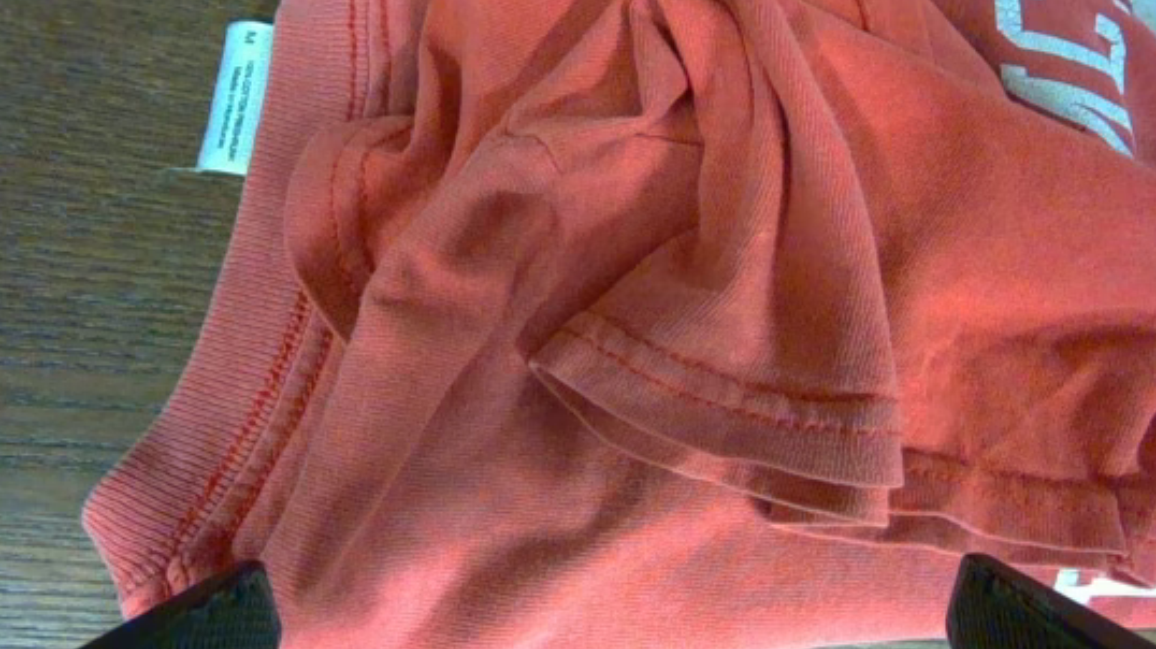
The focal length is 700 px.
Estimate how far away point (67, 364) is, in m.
0.138
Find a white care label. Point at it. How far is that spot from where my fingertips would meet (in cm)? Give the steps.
Where the fingertips would meet: pixel (612, 597), depth ≈ 9.5 cm
White care label: pixel (226, 97), depth ≈ 14.8 cm
Ahead = object depth - fingertip depth = 14.8 - 9.5 = 5.3 cm
Right of the fingertips ≈ -8.3 cm
Down from the fingertips ≈ -8.8 cm
Straight-line distance = √(ahead² + right² + down²) = √(5.3² + (-8.3)² + (-8.8)²) = 13.2 cm
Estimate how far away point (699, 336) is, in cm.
12.9
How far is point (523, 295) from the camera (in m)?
0.135
